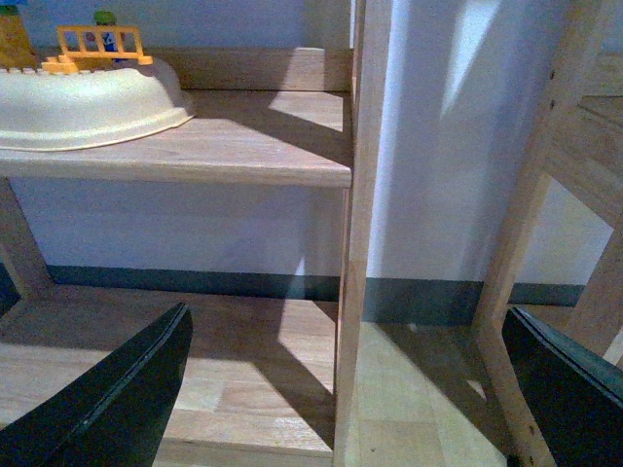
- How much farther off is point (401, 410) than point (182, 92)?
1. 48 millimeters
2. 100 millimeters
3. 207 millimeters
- 3
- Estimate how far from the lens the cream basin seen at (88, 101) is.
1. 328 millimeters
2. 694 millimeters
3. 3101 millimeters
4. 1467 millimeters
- 1
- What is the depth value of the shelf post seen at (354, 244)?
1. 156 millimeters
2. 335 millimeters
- 2
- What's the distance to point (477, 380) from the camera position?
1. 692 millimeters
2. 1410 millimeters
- 1
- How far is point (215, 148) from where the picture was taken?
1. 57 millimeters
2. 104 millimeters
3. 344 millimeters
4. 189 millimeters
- 3
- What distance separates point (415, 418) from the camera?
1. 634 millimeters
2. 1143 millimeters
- 1
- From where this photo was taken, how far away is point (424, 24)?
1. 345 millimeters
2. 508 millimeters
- 2
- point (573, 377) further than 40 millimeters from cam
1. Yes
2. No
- 1
